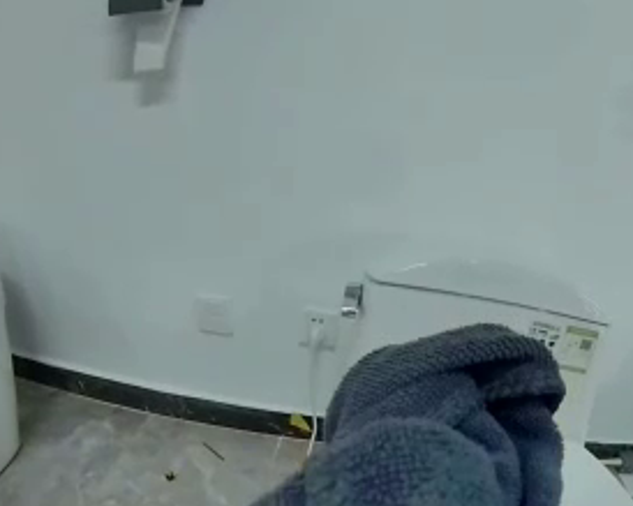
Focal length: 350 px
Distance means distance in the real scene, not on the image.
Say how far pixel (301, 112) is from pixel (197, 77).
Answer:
0.226 m.
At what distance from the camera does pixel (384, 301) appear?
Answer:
0.435 m.
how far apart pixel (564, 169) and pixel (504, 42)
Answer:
0.274 m.
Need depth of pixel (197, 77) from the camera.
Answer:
0.720 m.
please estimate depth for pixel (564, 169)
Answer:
0.590 m.
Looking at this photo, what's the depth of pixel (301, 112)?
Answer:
0.694 m.
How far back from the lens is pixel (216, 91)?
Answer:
0.719 m.
